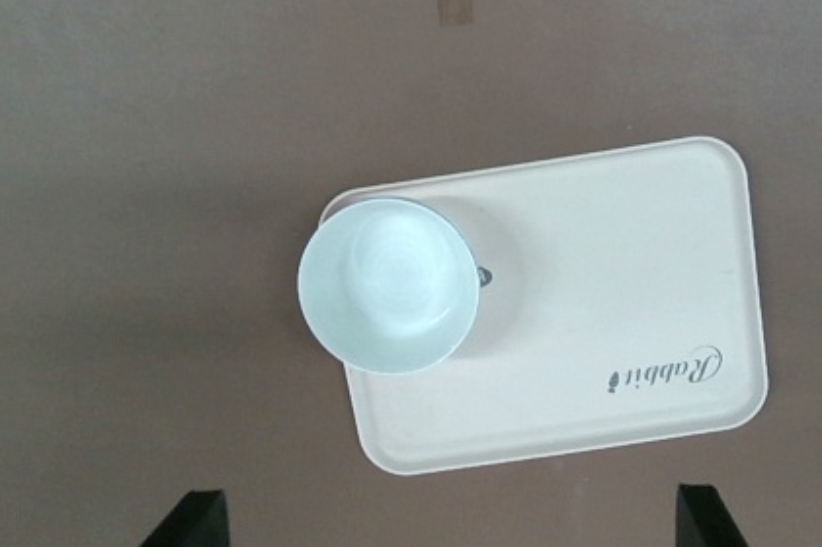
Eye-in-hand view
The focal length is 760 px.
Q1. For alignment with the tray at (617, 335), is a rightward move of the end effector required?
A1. Yes

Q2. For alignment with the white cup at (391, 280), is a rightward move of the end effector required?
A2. No

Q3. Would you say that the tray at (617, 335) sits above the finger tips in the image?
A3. Yes.

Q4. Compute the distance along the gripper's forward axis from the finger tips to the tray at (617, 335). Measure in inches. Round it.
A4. I'd say 15 in.

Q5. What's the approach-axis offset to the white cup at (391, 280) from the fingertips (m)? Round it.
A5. Still 0.37 m.

